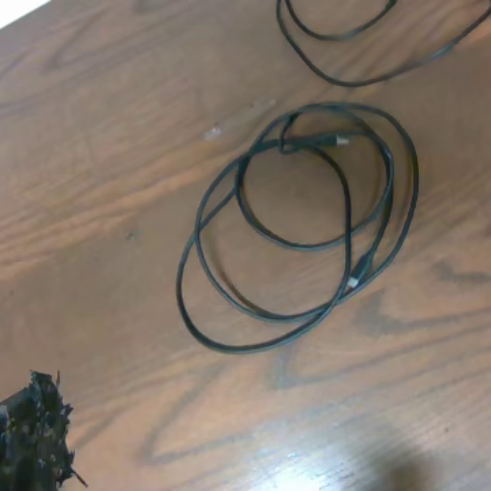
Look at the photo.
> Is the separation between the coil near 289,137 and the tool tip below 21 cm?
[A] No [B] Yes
A
